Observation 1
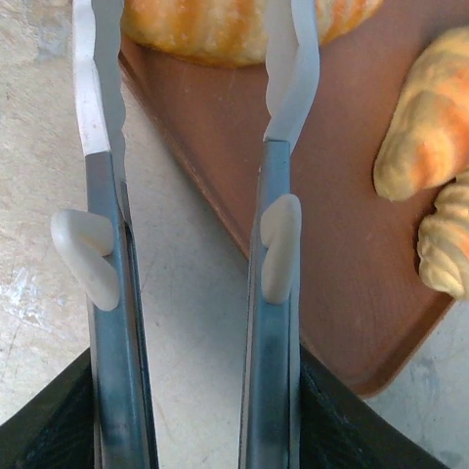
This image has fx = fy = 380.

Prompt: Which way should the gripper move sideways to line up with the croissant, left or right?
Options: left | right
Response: right

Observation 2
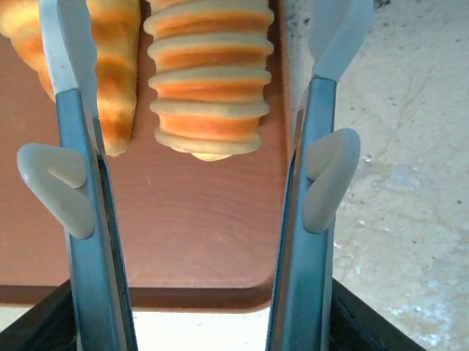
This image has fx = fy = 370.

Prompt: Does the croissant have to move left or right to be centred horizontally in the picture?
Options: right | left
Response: right

